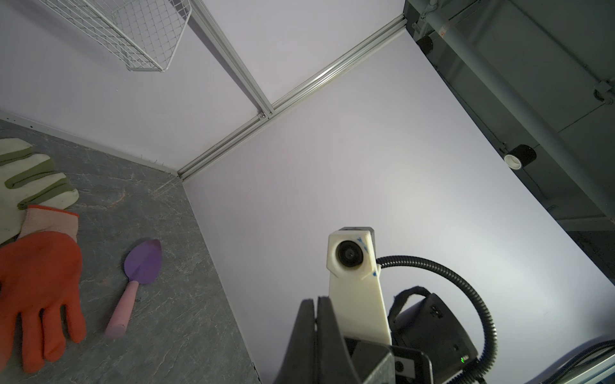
ok so the spot at pixel [197, 162] and the spot at pixel [144, 363], which one is further away from the camera in this shot
the spot at pixel [197, 162]
Distance of the spot at pixel [144, 363] relative to the spot at pixel [103, 141]? Roughly is fine.
19 inches
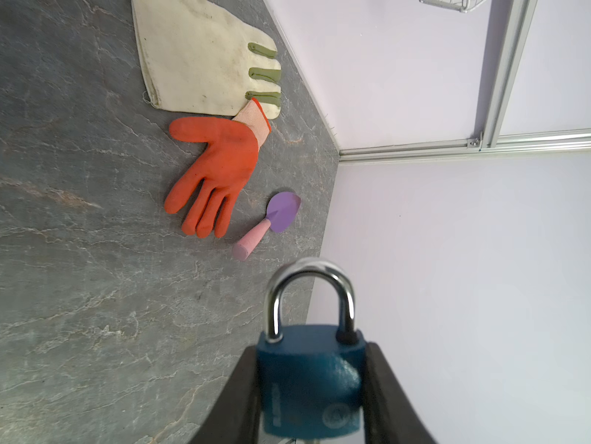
Distance of the spot at pixel [463, 27] relative to the spot at pixel [453, 400]? Roughly is fine.
26 inches
